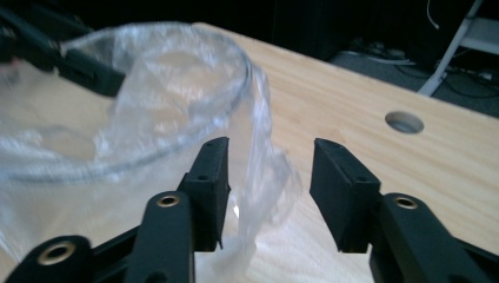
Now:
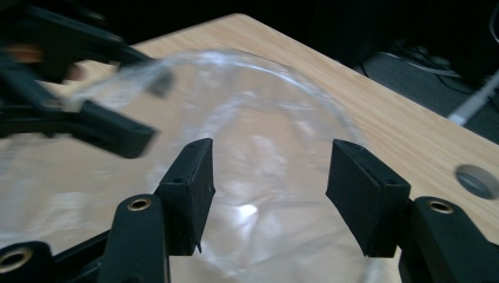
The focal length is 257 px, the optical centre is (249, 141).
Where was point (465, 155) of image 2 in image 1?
[395, 105]
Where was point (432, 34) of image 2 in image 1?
[385, 30]
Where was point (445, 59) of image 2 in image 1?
[400, 50]
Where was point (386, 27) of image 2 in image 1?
[342, 28]
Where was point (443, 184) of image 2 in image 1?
[375, 128]
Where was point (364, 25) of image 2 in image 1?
[320, 27]
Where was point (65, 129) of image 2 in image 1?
moved
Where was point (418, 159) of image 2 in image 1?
[356, 114]
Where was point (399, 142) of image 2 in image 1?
[340, 103]
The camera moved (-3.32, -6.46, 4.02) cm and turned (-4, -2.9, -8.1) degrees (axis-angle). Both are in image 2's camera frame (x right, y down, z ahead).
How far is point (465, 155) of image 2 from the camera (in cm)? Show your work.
In image 1: (395, 105)
Lens distortion: small
With the camera's turn undone = (395, 105) rotated by (4, 2.9, 8.1) degrees = (419, 108)
Shift in y = 108 - 155 = -47 px
Pixels from centre = 108 - 141 = -33 px
Depth = (focal length · move down - pixels from centre · move ahead) / shift = (257 · (-6.46) - (-33) · 4.02) / (-47) = (-1660.22 - (-132.66)) / (-47) = -1527.56 / (-47) = 32.5 cm
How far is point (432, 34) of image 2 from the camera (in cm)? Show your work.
In image 1: (385, 30)
Lens distortion: small
With the camera's turn undone = (385, 30) rotated by (4, 2.9, 8.1) degrees = (423, 27)
Shift in x = 423 - 432 = -9 px, too small to triangulate
Depth by eye ≈ 168.9 cm
